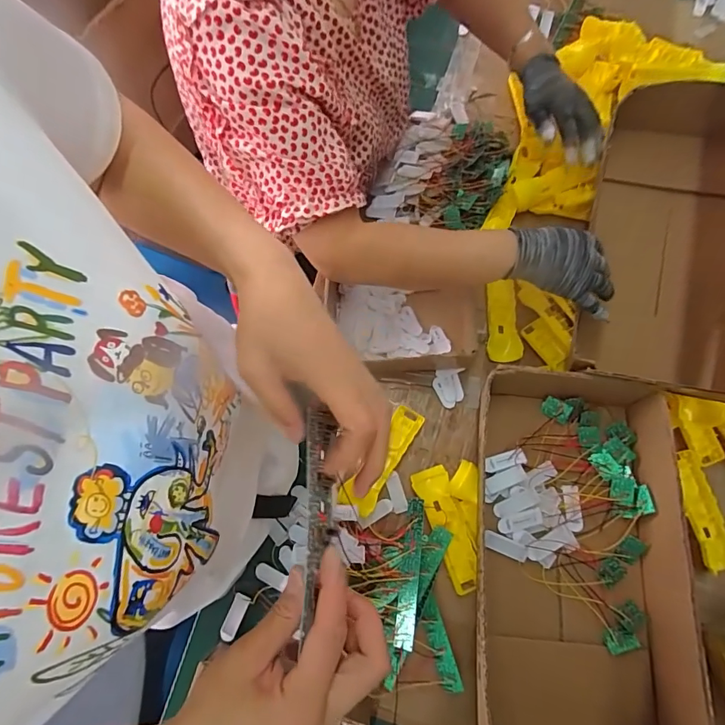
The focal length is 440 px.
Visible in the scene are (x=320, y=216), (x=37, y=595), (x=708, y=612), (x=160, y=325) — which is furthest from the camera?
(x=708, y=612)

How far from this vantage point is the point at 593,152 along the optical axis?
0.66m

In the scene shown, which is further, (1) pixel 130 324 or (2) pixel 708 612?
(2) pixel 708 612

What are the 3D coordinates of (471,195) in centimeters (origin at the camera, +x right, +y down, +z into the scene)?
(17.0, -25.6, 69.7)

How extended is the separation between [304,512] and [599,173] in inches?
25.95

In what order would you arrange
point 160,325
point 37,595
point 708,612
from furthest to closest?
point 708,612
point 160,325
point 37,595

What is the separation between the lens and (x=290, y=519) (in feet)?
1.92

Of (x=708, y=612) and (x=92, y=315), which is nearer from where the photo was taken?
(x=92, y=315)

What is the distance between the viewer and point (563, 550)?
0.52 m

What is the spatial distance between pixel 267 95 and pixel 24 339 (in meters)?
0.36

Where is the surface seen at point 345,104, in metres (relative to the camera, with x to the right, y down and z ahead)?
(-0.019, -0.295, 0.524)

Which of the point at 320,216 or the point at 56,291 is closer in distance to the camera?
the point at 56,291

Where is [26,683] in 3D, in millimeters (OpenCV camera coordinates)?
(-139, 134, 173)

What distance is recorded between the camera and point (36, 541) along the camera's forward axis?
7.17 inches

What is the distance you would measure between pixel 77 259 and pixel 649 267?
74.5cm

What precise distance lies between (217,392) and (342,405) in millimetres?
79

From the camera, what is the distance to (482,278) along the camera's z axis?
0.55 meters

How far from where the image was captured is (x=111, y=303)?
208 millimetres

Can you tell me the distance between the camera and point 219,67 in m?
0.44

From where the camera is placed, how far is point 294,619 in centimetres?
25.6

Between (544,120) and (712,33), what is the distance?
21.94 inches

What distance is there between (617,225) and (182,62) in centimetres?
62.5

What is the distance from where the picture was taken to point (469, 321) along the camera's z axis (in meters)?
0.67
